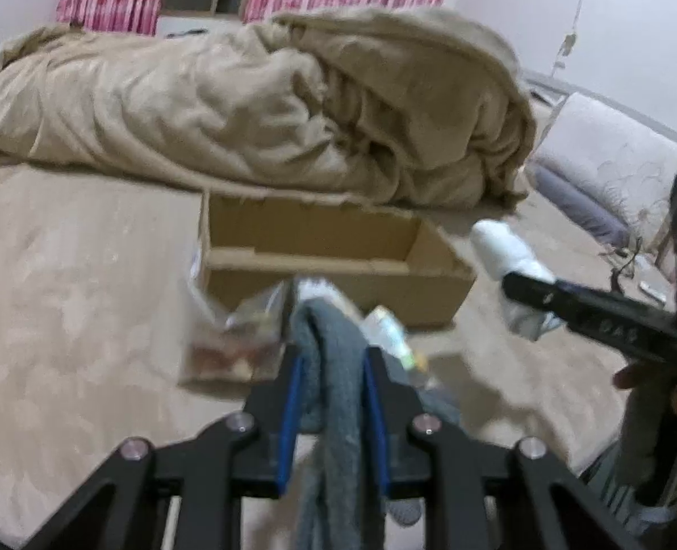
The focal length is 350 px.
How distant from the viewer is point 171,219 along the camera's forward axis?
0.381 metres

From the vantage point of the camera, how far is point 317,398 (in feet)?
0.375

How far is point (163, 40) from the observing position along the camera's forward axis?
1.929 feet

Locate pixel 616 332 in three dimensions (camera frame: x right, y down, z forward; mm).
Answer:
(137, 28, 129)

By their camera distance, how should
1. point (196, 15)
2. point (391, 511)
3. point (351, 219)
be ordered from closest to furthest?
point (391, 511) < point (351, 219) < point (196, 15)

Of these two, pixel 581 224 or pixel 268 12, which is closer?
pixel 581 224

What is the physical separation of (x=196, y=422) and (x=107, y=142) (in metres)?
0.426

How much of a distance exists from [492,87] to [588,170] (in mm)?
987

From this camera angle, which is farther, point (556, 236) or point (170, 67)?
point (556, 236)

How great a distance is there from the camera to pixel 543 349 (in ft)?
1.217

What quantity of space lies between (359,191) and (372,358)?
18.46 inches

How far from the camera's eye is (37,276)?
9.53 inches

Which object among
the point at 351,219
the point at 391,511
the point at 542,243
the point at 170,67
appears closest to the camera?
the point at 391,511

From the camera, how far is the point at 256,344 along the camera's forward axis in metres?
0.230

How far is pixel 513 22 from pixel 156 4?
8.531 feet

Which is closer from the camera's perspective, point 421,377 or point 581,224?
point 421,377

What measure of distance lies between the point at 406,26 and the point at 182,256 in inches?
15.92

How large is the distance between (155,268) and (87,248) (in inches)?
3.50

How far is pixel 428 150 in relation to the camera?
0.524 meters

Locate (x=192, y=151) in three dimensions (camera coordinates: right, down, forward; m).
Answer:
(-0.203, -0.172, 0.435)

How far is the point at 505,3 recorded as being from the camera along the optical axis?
1.733m

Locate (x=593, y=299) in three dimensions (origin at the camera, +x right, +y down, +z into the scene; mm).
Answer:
(130, 13, 143)

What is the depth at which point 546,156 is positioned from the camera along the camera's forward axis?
125.3 cm
